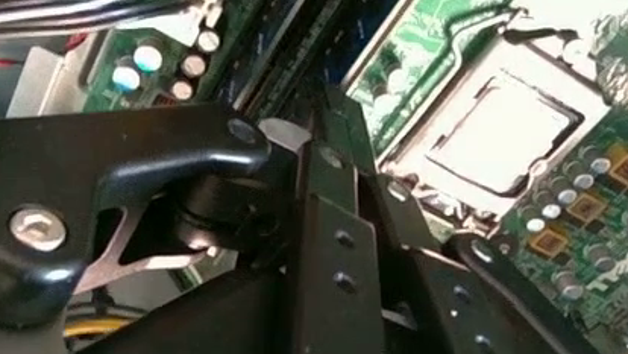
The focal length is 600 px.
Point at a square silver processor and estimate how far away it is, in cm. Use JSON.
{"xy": [518, 111], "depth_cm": 18.3}
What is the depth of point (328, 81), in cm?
16.4
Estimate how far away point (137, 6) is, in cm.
13.1
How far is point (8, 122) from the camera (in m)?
0.087
